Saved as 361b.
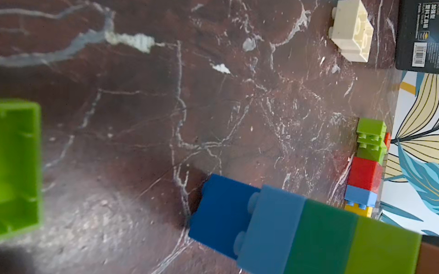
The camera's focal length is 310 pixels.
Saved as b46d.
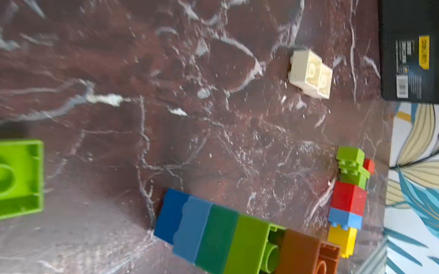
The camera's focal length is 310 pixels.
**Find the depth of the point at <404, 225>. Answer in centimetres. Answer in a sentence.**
The estimated depth of the point at <404, 225> from the camera is 72.7 cm.

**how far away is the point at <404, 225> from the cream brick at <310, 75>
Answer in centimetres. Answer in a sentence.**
The point at <404, 225> lies at a distance from the cream brick at <310, 75> of about 60.4 cm.

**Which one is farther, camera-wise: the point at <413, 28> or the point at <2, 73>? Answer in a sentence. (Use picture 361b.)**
Depth comparison of the point at <413, 28> and the point at <2, 73>: the farther is the point at <413, 28>.

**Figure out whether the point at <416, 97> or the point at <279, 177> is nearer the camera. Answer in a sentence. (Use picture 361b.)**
From the camera's viewpoint, the closer of the point at <279, 177> and the point at <416, 97> is the point at <279, 177>.

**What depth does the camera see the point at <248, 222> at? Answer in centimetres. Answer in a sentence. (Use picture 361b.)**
From the lens, the point at <248, 222> is about 13.6 cm away.

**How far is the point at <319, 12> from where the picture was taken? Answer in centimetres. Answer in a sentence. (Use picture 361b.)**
The point at <319, 12> lies at roughly 24.5 cm from the camera.

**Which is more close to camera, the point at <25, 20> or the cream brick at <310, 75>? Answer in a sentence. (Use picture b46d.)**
Measured from the camera, the closer of the point at <25, 20> and the cream brick at <310, 75> is the point at <25, 20>.

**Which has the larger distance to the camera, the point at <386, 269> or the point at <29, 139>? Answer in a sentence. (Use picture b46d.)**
Out of the point at <386, 269> and the point at <29, 139>, the one further from the camera is the point at <386, 269>.

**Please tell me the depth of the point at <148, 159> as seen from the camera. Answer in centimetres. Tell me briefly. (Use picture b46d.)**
The scene depth at the point at <148, 159> is 21.1 cm.

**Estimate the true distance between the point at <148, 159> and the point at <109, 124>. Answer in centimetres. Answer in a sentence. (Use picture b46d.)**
The real-world distance between the point at <148, 159> and the point at <109, 124> is approximately 3.5 cm.

